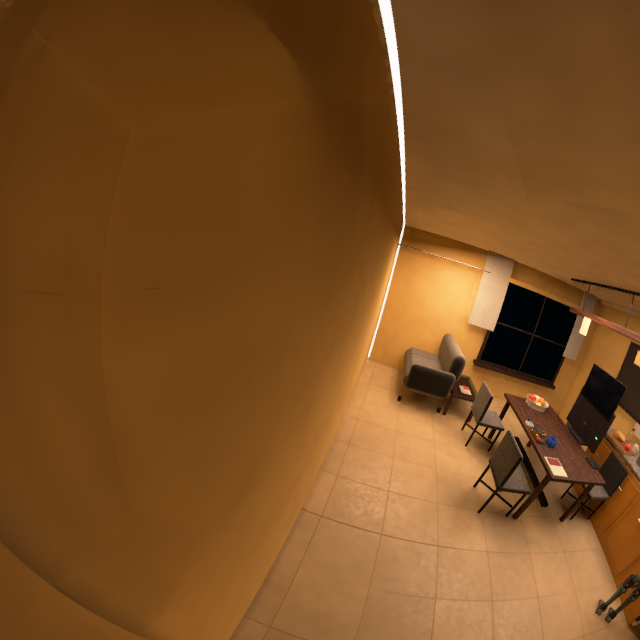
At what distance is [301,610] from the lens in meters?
1.11

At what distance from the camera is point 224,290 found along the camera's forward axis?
0.25m

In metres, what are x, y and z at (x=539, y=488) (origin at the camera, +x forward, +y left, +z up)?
(1.793, -2.186, -1.678)

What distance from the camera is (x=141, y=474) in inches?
7.10

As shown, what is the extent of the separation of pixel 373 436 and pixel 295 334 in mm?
3123

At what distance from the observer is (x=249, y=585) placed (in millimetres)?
834

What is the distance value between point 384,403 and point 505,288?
9.809 feet

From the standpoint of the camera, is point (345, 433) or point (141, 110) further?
point (345, 433)

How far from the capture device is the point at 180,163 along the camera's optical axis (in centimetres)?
14.6

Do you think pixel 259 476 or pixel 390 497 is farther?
pixel 390 497

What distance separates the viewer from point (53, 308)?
0.09 m

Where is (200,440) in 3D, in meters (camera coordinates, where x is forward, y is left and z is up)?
(0.270, 0.133, -0.134)

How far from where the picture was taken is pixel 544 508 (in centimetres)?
201.1

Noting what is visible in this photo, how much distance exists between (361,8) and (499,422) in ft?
13.68

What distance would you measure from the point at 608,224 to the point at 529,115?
39.61 inches

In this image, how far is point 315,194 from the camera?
38.7cm

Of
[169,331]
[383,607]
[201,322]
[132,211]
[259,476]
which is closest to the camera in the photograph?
[132,211]

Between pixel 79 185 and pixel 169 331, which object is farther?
pixel 169 331

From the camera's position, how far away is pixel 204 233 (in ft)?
0.65

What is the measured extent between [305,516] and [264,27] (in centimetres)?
261.7

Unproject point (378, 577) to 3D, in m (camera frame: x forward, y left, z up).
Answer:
(1.425, -0.440, -1.937)

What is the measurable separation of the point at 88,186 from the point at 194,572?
0.55m

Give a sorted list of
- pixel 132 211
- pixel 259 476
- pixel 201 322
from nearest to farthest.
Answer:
pixel 132 211
pixel 201 322
pixel 259 476
